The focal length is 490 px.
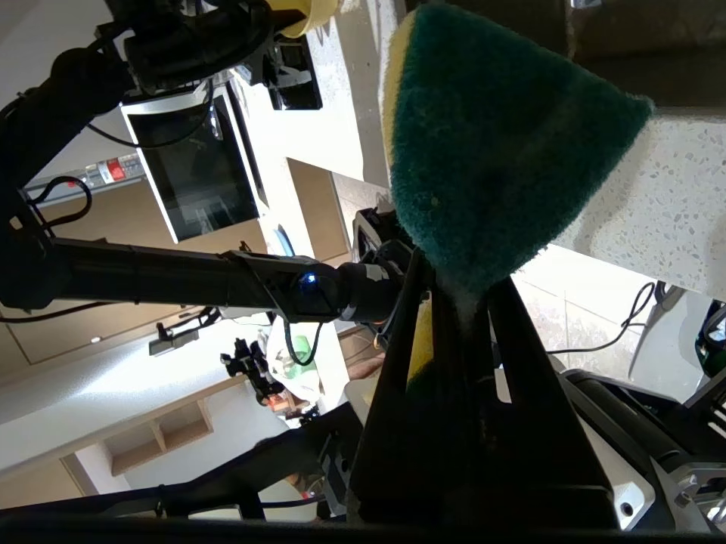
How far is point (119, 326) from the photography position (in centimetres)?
346.2

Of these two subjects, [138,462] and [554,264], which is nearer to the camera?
[554,264]

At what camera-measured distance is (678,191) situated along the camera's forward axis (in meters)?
0.255

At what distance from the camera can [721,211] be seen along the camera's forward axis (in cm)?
23.6

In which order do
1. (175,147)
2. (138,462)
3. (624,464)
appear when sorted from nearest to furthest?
(624,464) → (175,147) → (138,462)

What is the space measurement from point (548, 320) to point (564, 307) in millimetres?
124

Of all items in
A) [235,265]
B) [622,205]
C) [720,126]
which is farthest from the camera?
[235,265]

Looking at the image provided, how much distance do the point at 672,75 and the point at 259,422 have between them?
5.363 metres

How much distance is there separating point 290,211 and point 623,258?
1.179 meters

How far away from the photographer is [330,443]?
0.369 metres

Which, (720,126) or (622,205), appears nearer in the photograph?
(720,126)

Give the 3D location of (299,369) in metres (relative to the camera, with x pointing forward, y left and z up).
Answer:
(1.855, 0.231, -0.365)

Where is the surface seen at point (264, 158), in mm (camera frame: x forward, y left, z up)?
(1430, 278, 326)

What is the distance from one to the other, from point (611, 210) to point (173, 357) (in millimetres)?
3420

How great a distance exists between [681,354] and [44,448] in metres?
3.550

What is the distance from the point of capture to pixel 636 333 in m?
1.334

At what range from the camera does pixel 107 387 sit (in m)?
3.240

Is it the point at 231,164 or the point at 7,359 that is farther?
the point at 7,359

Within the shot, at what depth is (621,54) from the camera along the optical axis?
1.579ft

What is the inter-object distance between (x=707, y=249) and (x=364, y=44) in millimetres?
437

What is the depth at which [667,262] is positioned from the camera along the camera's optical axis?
0.277m

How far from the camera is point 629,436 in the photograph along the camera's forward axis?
1.585ft

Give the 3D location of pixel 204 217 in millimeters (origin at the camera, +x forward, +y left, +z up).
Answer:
(1546, 481, 165)
